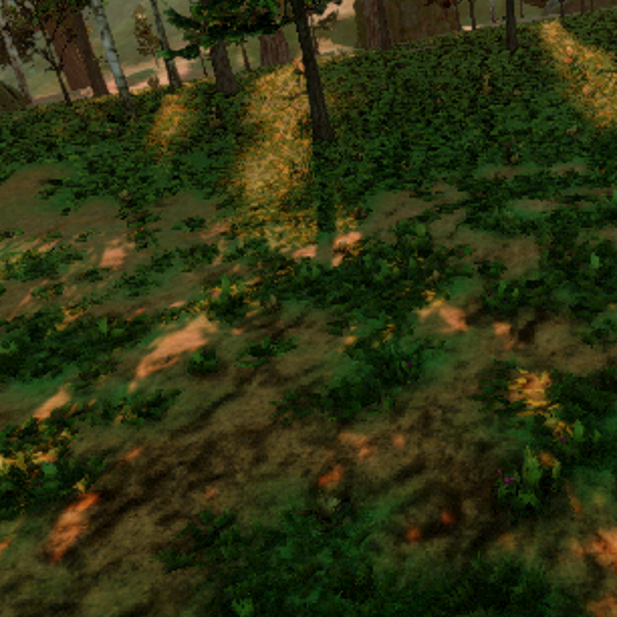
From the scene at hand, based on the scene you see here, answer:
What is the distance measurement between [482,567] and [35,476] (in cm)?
601

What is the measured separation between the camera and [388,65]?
1056 inches

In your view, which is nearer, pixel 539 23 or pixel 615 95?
pixel 615 95

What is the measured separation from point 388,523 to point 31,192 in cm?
1758

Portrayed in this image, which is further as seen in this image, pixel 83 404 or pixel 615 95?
pixel 615 95

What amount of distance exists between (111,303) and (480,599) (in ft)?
35.7

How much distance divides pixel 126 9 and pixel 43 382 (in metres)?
65.6

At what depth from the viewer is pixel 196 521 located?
758 cm

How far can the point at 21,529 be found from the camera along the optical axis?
8.21m

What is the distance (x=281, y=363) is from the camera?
10348 millimetres

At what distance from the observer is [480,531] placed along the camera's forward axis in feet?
20.5

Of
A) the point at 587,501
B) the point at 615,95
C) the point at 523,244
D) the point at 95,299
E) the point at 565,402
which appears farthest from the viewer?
the point at 615,95

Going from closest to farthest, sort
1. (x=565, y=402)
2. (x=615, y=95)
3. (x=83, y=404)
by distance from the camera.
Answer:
(x=565, y=402) → (x=83, y=404) → (x=615, y=95)

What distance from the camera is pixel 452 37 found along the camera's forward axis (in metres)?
31.6

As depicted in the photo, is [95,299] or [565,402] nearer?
[565,402]

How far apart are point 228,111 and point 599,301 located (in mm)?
17975

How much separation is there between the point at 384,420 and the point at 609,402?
2841mm

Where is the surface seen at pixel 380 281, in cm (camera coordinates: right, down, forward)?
(143, -54, 1220)

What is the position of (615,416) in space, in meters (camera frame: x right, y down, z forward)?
(3.64, 1.27, 7.16)

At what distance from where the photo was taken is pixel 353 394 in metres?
8.90

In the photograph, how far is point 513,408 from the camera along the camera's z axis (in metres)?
7.78

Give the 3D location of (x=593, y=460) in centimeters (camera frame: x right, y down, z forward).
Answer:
(311, 165, 663)

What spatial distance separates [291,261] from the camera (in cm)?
1436
